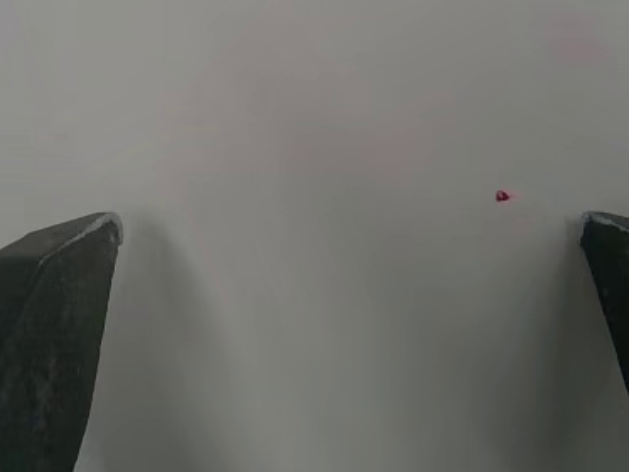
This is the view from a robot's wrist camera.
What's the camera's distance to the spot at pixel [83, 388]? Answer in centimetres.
It's 8.8 centimetres away.
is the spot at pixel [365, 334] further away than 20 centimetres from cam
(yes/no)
No.
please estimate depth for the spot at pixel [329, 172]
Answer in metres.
About 0.107 metres from the camera.
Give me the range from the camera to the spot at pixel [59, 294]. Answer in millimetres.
It's about 78 millimetres away.
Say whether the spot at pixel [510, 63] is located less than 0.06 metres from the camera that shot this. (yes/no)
No.
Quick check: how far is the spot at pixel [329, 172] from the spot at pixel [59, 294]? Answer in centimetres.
About 4.7 centimetres.
